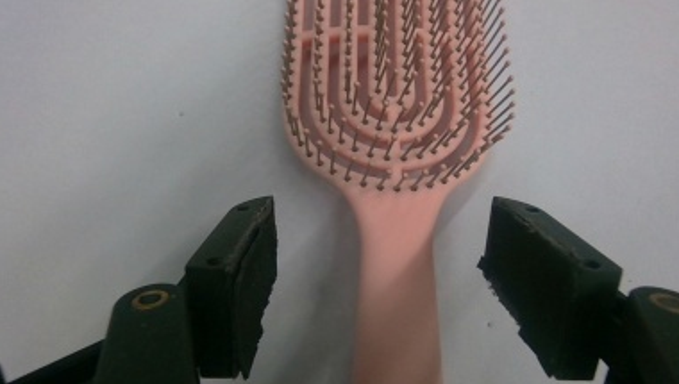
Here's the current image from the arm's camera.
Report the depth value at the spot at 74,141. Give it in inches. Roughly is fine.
~5 in
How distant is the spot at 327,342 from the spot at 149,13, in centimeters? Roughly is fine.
~14 cm
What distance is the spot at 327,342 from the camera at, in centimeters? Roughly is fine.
~12 cm
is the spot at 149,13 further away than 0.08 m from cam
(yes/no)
Yes
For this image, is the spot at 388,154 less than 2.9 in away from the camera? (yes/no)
No
